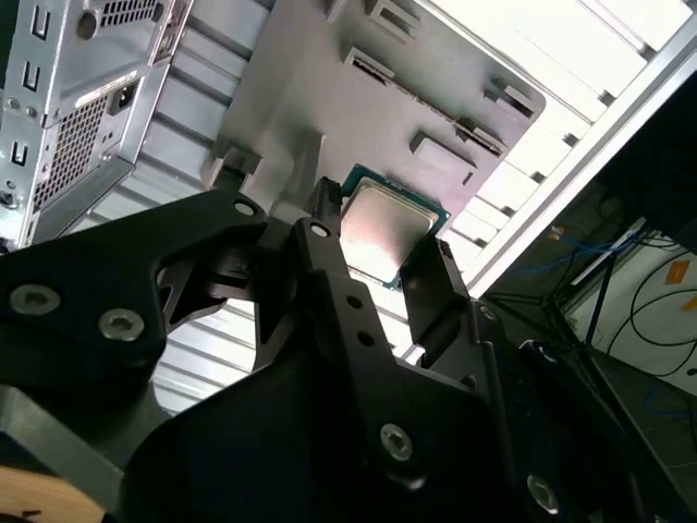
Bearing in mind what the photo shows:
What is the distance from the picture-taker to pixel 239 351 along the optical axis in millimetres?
498

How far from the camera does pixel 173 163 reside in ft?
1.222

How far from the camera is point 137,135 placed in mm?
348

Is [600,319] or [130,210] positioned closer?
[130,210]

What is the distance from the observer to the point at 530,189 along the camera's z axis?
39.1cm

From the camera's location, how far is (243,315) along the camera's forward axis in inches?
18.52

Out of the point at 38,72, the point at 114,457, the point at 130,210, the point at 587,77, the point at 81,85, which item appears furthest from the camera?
the point at 130,210

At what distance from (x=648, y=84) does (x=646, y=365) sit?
1571 mm

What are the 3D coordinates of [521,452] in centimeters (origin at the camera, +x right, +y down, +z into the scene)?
(3.0, 3.3, 7.3)

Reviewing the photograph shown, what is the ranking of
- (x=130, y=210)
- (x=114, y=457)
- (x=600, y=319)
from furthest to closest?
1. (x=600, y=319)
2. (x=130, y=210)
3. (x=114, y=457)

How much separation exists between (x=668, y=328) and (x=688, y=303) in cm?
11.3

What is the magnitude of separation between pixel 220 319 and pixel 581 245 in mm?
1326

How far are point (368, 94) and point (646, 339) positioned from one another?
158.0 cm

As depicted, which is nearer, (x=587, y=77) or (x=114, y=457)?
(x=114, y=457)

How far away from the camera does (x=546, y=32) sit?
317 mm

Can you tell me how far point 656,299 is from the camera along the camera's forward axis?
4.503 feet

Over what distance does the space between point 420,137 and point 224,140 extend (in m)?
0.161

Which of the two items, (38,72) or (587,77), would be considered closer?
(38,72)

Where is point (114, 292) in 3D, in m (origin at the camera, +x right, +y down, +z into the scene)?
(-0.038, 0.005, 0.070)

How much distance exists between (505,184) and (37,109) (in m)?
0.344

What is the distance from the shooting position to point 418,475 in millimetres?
60

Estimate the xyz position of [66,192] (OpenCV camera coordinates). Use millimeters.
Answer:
(-189, -45, 288)

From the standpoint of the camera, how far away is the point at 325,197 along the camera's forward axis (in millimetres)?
135
